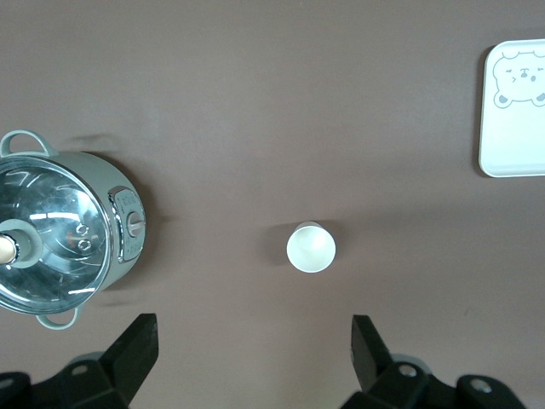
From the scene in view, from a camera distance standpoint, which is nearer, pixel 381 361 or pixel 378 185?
pixel 381 361

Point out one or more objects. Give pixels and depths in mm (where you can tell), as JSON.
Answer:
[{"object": "cup", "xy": [310, 247], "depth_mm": 517}, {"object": "glass lid", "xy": [60, 231]}]

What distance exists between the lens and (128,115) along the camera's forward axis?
57.6cm

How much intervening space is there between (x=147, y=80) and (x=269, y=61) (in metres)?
0.21

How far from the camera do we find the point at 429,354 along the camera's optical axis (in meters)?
0.64

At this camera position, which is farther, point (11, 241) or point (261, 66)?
point (261, 66)

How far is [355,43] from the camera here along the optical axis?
1.797 ft

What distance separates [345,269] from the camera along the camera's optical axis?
614mm

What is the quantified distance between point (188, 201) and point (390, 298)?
1.370 ft

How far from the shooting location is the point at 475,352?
0.64 metres

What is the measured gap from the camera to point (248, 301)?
0.63 meters

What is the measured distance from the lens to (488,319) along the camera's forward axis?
62.3cm

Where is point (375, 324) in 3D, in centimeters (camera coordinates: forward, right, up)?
(63.0, 19.2, -22.2)

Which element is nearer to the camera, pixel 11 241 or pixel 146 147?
pixel 11 241

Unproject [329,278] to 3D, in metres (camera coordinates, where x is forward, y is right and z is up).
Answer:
(0.618, 0.101, -0.131)

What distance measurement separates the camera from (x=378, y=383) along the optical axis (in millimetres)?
101

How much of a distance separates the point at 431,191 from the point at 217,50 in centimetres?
44.4

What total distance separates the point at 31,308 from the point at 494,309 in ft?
2.63
